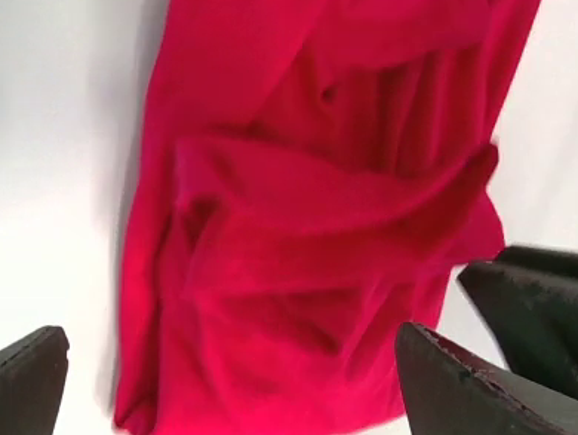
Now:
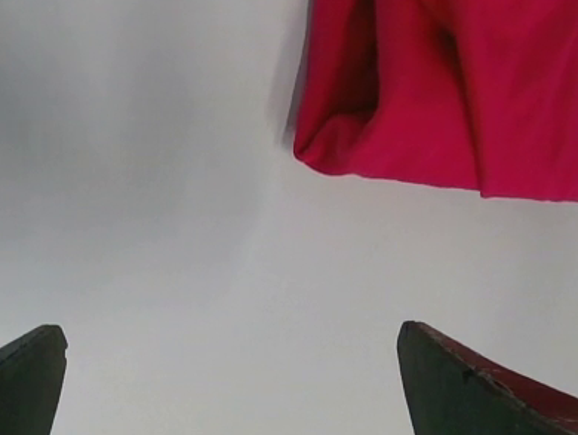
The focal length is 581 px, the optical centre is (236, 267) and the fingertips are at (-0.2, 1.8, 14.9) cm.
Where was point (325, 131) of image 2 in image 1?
[134, 415]
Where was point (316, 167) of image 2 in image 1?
out of view
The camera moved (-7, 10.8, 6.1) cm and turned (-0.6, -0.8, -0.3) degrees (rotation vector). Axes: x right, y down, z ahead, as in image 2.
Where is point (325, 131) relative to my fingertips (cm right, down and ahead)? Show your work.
In image 1: (134, 415)
Lens distortion: small
With the camera's turn undone = (134, 415) rotated by (0.6, 0.8, 0.3) degrees = (142, 408)
Disparity in y = 408 - 131 = 277 px
Pixels from centre = 408 - 267 = 141 px
Depth = (focal length · move down - pixels from centre · move ahead) / disparity = (581 · 10.8 - 141 · 6.1) / 277 = (6274.8 - 860.1) / 277 = 5414.7 / 277 = 19.5 cm
Right of the camera = (x - centre x) · depth / focal length = (325 - 236) · 19.5 / 581 = 3.0 cm
Down from the camera = (y - centre y) · depth / focal length = (131 - 267) · 19.5 / 581 = -4.6 cm
Offset = (right, down, depth) - fingertips = (3.0, -4.6, 19.5) - (-0.2, 1.8, 14.9) = (3.2, -6.4, 4.6) cm
Between the fingers? no
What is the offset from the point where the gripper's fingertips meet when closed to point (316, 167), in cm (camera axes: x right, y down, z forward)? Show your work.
In image 1: out of view, so can't triangulate
Depth ≈ 19.6 cm
Right of the camera = (x - centre x) · depth / focal length = (316 - 236) · 19.6 / 581 = 2.7 cm
Down from the camera = (y - centre y) · depth / focal length = (167 - 267) · 19.6 / 581 = -3.4 cm
Offset = (right, down, depth) - fingertips = (2.7, -3.4, 19.6) - (-0.2, 1.8, 14.9) = (2.9, -5.2, 4.7) cm
Between the fingers? no
